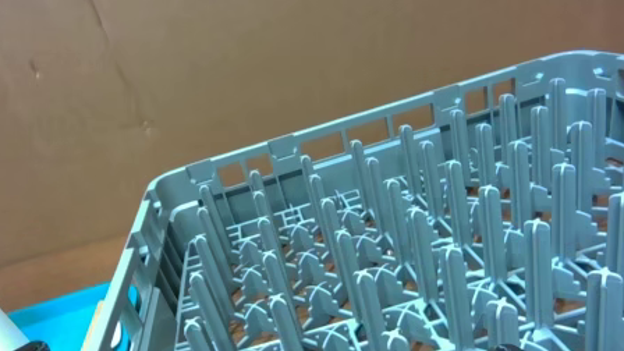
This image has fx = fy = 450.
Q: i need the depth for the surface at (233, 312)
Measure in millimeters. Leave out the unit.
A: 379
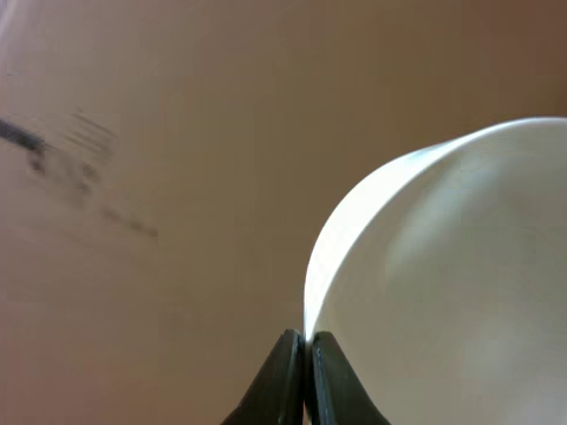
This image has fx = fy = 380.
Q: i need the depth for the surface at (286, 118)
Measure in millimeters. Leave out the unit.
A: 478
